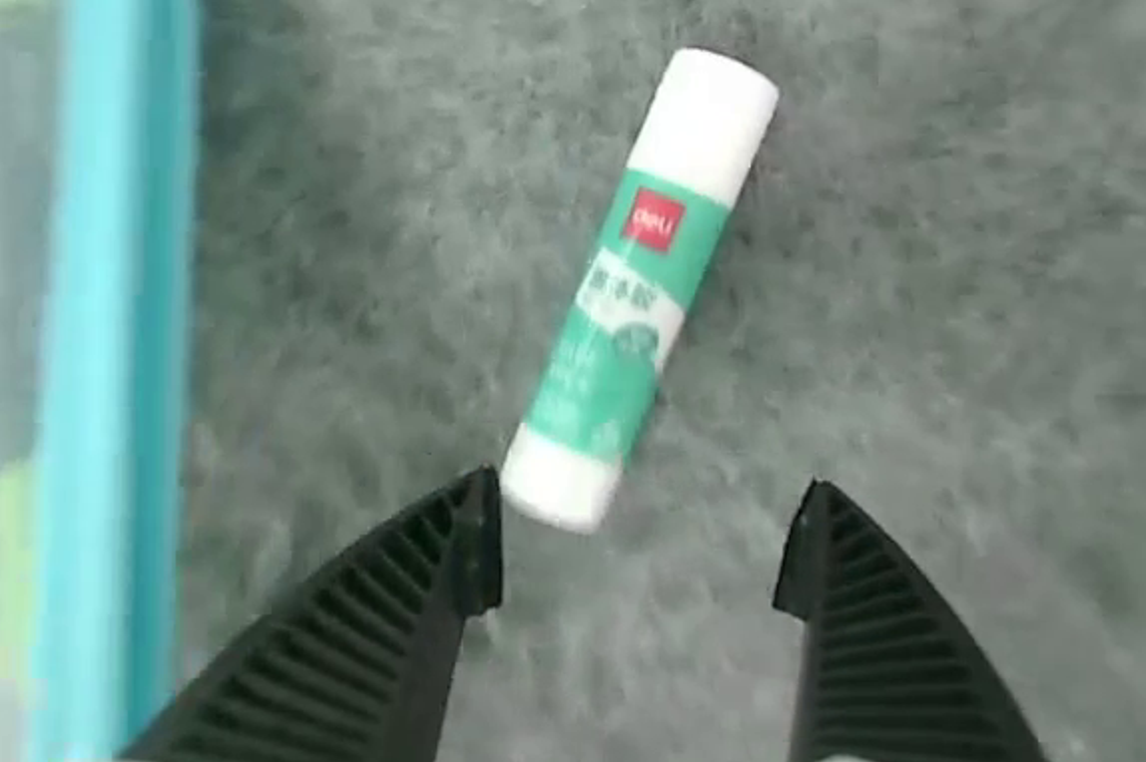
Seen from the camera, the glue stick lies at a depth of 6.2 inches.
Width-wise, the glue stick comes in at 0.8 inches.
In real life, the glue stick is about 3.5 inches long.
